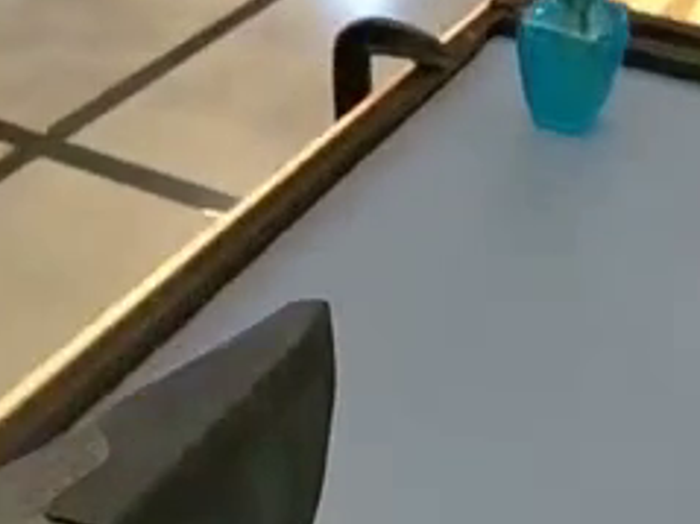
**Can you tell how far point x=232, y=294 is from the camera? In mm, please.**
593 millimetres from the camera.

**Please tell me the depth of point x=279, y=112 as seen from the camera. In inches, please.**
92.9 inches from the camera.

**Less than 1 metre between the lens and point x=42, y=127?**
Nope

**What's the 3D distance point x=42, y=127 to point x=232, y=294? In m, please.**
1.925 metres

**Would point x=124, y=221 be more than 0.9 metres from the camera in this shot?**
Yep

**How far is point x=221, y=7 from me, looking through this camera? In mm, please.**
I'd estimate 2852 millimetres.

